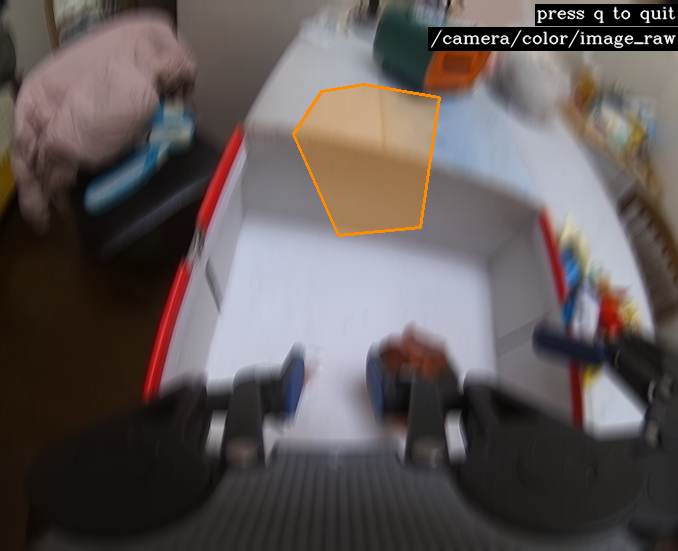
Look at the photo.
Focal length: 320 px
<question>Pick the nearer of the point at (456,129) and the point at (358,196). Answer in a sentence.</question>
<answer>Looking at the point at (456,129) and the point at (358,196), the camera sits closer to the point at (358,196).</answer>
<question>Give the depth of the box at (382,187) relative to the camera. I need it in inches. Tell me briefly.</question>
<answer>The box at (382,187) sits 10.2 inches from the camera.</answer>
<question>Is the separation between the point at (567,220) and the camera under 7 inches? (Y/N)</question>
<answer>N</answer>
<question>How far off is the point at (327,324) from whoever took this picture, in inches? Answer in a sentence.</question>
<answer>The photo places the point at (327,324) at a depth of 10.7 inches.</answer>
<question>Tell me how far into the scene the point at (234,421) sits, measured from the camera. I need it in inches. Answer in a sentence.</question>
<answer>Along the camera's viewing axis, the point at (234,421) is 2.8 inches out.</answer>
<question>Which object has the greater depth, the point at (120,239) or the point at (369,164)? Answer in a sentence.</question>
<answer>Checking the point at (120,239) against the point at (369,164), the farther from the camera turns out to be the point at (120,239).</answer>
